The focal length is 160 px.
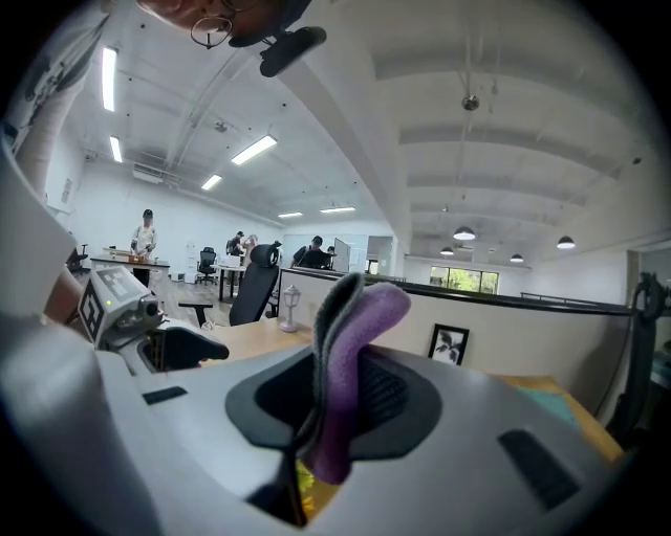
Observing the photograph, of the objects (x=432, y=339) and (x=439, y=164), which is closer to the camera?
(x=432, y=339)

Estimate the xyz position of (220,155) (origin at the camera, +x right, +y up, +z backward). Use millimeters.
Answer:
(-2907, 2777, -3000)

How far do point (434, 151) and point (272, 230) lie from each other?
18.776 ft

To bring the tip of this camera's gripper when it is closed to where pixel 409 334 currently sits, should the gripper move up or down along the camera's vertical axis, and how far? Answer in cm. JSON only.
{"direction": "down", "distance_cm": 18.6}

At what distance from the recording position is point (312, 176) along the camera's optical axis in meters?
3.949

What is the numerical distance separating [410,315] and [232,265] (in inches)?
138.61

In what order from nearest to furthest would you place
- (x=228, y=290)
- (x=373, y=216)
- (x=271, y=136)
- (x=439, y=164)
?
(x=271, y=136) → (x=439, y=164) → (x=228, y=290) → (x=373, y=216)

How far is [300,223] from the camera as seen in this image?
5.832 meters

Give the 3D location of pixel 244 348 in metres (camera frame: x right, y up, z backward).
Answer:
(-0.281, -0.261, -0.418)

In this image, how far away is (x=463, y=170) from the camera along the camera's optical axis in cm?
251.7

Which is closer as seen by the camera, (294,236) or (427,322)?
(427,322)

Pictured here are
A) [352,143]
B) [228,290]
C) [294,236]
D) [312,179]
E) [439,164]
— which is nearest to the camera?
[352,143]

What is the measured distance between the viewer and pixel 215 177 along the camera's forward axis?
9.770ft

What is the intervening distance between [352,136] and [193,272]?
532.2cm

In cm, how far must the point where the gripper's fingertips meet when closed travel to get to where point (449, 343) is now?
51.1

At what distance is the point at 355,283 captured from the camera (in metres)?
0.096

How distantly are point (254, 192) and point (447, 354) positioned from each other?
623.5cm

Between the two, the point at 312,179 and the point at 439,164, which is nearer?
the point at 439,164

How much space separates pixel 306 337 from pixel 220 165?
17.014ft

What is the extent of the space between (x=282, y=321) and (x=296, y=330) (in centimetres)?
10.5

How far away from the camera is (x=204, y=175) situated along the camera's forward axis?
373.4cm

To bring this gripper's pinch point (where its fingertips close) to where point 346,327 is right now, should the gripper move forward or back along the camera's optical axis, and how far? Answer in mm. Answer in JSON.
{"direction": "back", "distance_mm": 23}

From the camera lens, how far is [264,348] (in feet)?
1.466

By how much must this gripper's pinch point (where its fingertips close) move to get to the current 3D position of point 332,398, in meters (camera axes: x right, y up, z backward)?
(0.006, -0.034, 0.023)

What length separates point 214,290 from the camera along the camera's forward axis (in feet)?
11.445

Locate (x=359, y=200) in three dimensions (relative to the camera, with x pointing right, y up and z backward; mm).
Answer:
(782, 2098, -4910)

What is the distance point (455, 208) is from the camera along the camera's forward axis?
3.827 meters
